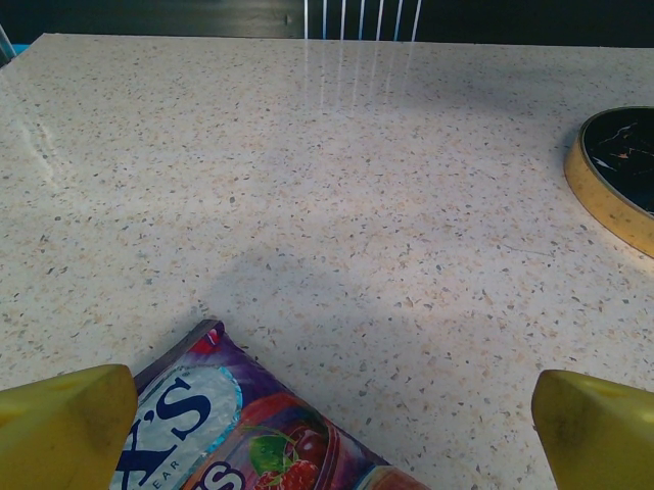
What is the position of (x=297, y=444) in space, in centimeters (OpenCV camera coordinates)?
(-0.9, 6.4, 12.6)

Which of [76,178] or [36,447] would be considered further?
[76,178]

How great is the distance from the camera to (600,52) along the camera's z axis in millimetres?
408

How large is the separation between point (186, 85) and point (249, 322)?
0.242m

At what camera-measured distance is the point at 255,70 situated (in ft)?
1.168

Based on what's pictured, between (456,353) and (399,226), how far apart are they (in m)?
0.082

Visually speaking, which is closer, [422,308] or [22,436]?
[22,436]

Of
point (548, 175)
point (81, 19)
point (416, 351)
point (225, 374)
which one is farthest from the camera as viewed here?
point (81, 19)

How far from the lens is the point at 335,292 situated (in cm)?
20.0

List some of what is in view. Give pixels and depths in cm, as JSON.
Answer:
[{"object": "snack packet", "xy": [257, 439], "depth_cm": 12.4}]

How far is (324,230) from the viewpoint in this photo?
0.749 ft

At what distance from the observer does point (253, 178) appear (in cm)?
25.7

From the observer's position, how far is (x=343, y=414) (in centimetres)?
16.0

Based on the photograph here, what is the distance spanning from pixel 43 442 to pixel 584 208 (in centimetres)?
28.2

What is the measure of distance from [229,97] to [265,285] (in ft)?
0.635

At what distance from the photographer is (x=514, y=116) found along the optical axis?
318 millimetres

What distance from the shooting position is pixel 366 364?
0.174 metres

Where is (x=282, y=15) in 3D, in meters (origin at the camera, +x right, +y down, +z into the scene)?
(-0.044, -0.229, 0.395)
